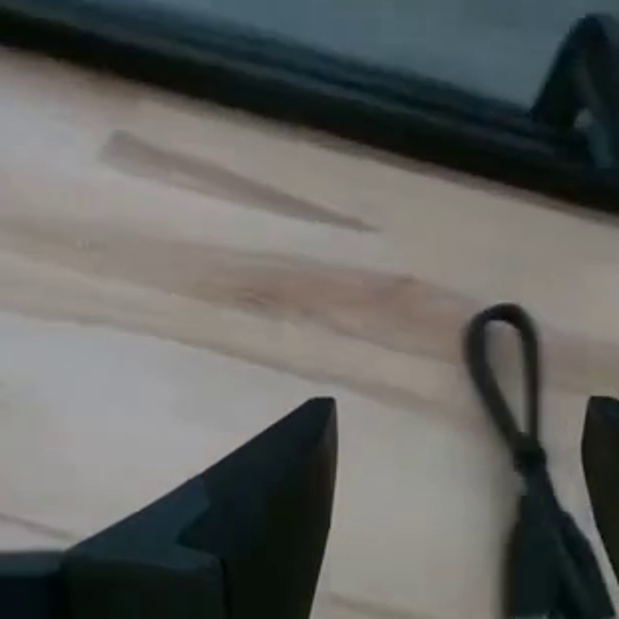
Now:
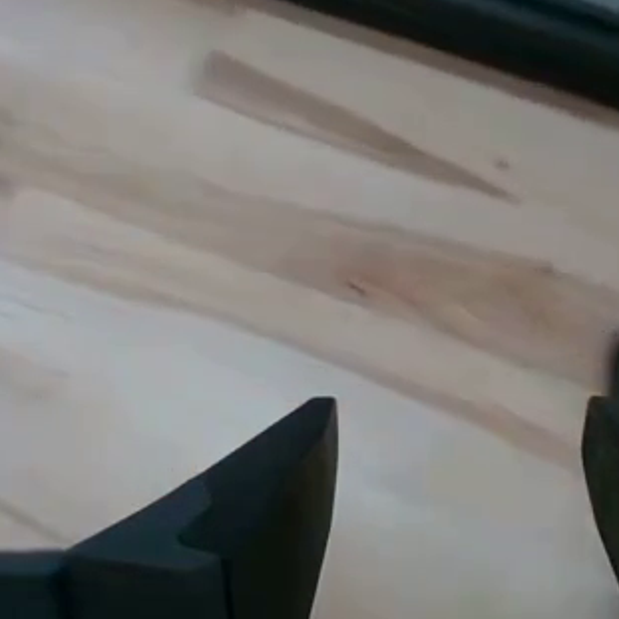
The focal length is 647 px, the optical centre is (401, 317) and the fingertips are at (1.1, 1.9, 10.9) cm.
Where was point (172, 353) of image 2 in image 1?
[98, 361]
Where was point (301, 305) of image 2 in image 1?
[211, 318]
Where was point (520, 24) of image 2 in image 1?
[371, 107]
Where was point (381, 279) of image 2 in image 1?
[277, 295]
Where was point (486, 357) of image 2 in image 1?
[368, 346]
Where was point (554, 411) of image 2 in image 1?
[425, 381]
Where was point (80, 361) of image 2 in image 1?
[12, 373]
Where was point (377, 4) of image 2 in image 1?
[256, 95]
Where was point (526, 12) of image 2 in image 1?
[373, 98]
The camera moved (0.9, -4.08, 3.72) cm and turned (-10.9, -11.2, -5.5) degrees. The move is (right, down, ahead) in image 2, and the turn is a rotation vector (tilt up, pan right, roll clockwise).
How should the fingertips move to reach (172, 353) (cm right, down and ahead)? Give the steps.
In image 1: (98, 361)
Lens distortion: small
Corrected for the turn = (98, 361) rotated by (10.9, 11.2, 5.5) degrees = (242, 217)
Shift in y = 217 - 353 = -136 px
Pixels from centre = 217 - 317 = -100 px
Depth = (focal length × move down - pixels from centre × move ahead) / shift = (647 × (-4.08) - (-100) × 3.72) / (-136) = (-2639.76 - (-372)) / (-136) = -2267.76 / (-136) = 16.7 cm
Right of the camera = (x - centre x) × depth / focal length = (172 - 401) × 16.7 / 647 = -5.9 cm
Down from the camera = (y - centre y) × depth / focal length = (353 - 317) × 16.7 / 647 = 0.9 cm
From the fingertips = (right, down, depth) - fingertips = (-5.9, 0.9, 16.7) - (1.1, 1.9, 10.9) = (-7.0, -1.0, 5.8) cm
Between the fingers? no
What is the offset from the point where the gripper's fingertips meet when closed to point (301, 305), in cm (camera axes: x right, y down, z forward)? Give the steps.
In image 1: (211, 318)
Lens distortion: small
Corrected for the turn = (211, 318) rotated by (10.9, 11.2, 5.5) degrees = (347, 183)
Shift in y = 183 - 305 = -122 px
Pixels from centre = 183 - 317 = -134 px
Depth = (focal length × move down - pixels from centre × move ahead) / shift = (647 × (-4.08) - (-134) × 3.72) / (-122) = (-2639.76 - (-498.48)) / (-122) = -2141.28 / (-122) = 17.6 cm
Right of the camera = (x - centre x) × depth / focal length = (301 - 401) × 17.6 / 647 = -2.7 cm
Down from the camera = (y - centre y) × depth / focal length = (305 - 317) × 17.6 / 647 = -0.3 cm
From the fingertips = (right, down, depth) - fingertips = (-2.7, -0.3, 17.6) - (1.1, 1.9, 10.9) = (-3.8, -2.2, 6.7) cm
Between the fingers? no
